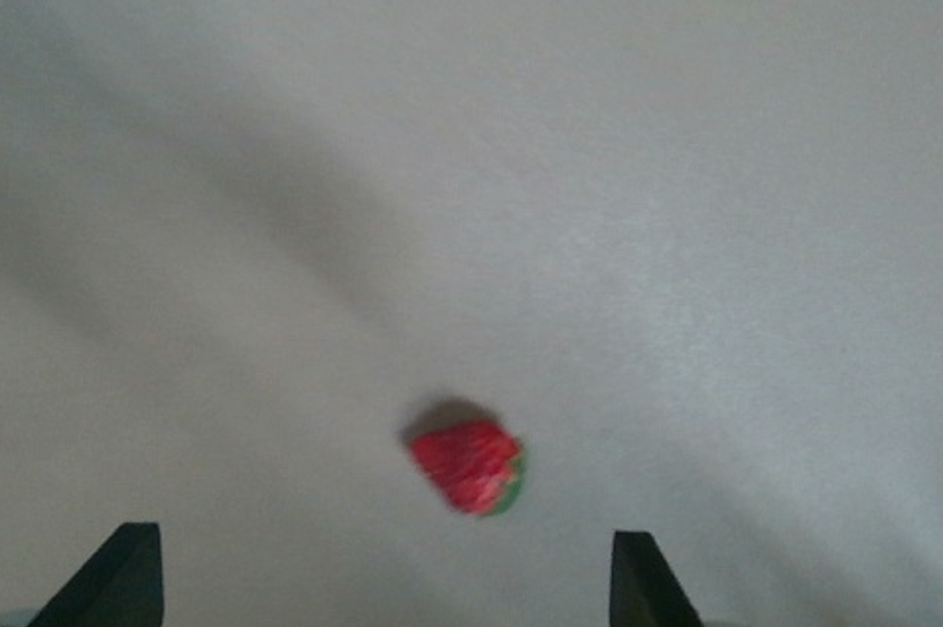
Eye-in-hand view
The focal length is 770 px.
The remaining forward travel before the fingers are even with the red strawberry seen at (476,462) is 0.097 m.
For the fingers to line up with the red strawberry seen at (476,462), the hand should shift 0.024 m right.
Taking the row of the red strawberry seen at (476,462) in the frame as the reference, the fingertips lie below it.
